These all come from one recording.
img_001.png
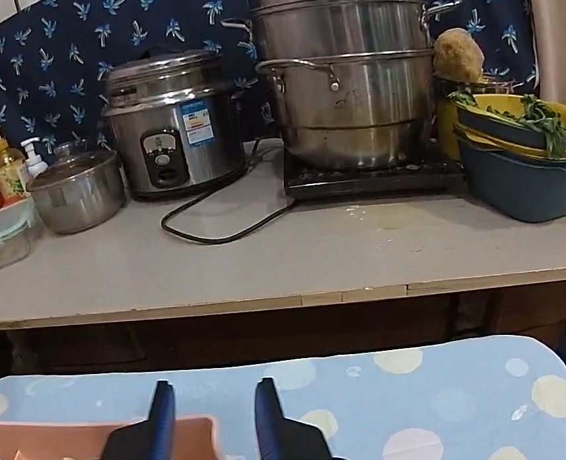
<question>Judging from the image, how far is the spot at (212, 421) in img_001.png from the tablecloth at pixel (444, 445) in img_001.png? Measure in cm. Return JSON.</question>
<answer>{"estimate_cm": 21.5}</answer>
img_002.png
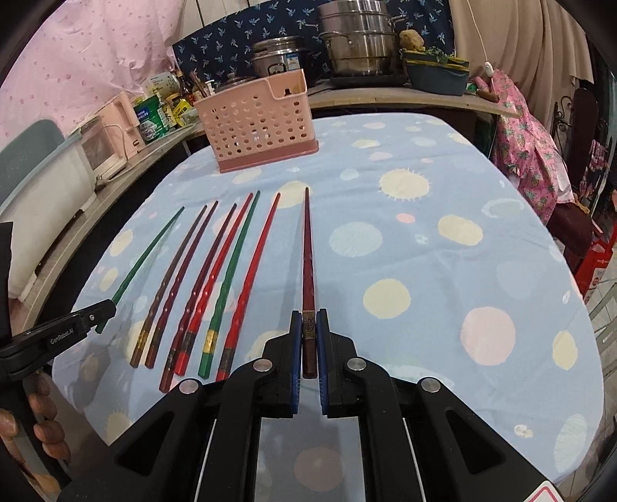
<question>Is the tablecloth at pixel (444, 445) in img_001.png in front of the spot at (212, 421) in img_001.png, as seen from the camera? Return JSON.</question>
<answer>{"estimate": false}</answer>
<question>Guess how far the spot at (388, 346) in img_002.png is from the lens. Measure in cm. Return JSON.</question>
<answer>{"estimate_cm": 14.6}</answer>
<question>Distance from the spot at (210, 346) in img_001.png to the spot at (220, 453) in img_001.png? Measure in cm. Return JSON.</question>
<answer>{"estimate_cm": 35.8}</answer>
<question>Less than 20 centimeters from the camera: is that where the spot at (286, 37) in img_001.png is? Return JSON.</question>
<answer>{"estimate": false}</answer>
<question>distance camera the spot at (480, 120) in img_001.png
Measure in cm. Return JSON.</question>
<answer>{"estimate_cm": 50.4}</answer>
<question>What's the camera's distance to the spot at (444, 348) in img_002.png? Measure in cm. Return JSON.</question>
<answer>{"estimate_cm": 13.3}</answer>
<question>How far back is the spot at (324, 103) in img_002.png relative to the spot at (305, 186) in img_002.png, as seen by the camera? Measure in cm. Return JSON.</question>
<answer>{"estimate_cm": 26.0}</answer>
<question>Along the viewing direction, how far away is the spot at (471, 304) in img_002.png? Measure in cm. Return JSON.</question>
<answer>{"estimate_cm": 14.7}</answer>
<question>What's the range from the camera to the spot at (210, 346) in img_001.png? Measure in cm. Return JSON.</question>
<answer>{"estimate_cm": 50.1}</answer>
